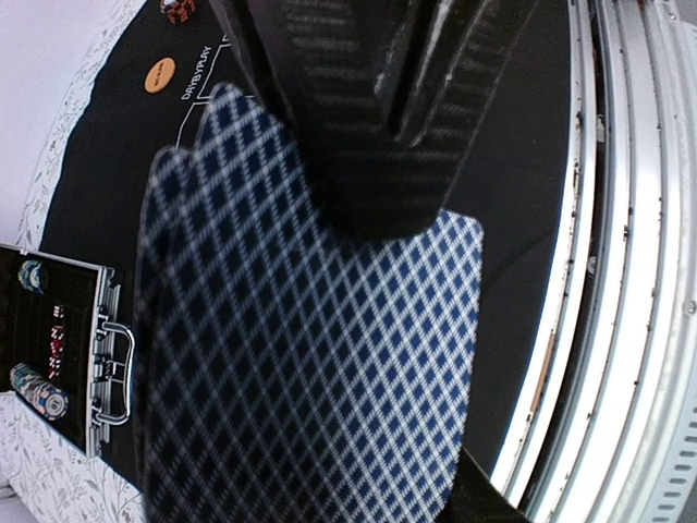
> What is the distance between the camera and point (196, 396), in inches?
Roughly 2 inches.
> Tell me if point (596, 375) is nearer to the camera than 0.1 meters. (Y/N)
N
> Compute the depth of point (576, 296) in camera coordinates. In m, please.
It's about 0.23 meters away.
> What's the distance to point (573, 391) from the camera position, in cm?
It's roughly 21 centimeters from the lens.
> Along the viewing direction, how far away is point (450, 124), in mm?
Maybe 54 millimeters.
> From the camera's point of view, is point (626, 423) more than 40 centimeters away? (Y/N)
N
